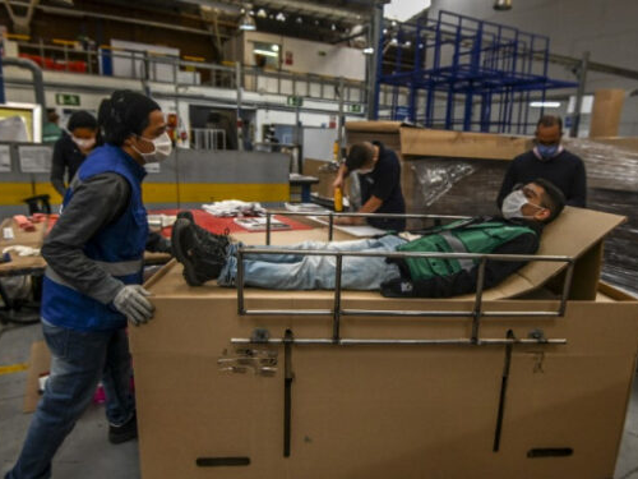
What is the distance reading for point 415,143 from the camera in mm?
4530

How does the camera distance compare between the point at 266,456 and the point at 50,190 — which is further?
the point at 50,190

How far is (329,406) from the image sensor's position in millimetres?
1861

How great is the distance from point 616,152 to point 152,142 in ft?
12.6

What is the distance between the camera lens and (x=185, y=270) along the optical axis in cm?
186

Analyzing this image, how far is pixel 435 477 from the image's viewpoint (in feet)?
6.52

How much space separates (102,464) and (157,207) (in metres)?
4.81

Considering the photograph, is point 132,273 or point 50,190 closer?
point 132,273

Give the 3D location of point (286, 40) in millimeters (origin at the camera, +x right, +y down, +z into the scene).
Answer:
(-1216, -7593, 17024)

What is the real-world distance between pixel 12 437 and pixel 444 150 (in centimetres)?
412

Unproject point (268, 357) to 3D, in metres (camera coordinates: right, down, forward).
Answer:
(-0.20, 0.47, 1.77)

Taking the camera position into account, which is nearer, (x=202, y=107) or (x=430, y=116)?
(x=430, y=116)

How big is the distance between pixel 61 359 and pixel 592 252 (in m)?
2.35

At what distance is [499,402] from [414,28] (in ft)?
17.4

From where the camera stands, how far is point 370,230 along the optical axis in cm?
342

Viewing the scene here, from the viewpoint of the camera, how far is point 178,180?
6.65m

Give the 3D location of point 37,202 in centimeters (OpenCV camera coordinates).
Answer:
(-338, -45, 552)

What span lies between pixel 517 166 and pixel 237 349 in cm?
286

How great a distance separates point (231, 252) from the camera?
1953 millimetres

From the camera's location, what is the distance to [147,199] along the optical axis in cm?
664

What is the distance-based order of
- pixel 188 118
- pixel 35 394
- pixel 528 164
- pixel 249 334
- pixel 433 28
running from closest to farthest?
pixel 249 334 < pixel 35 394 < pixel 528 164 < pixel 433 28 < pixel 188 118

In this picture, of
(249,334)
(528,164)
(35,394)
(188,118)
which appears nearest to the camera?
(249,334)

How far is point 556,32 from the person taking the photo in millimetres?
11031
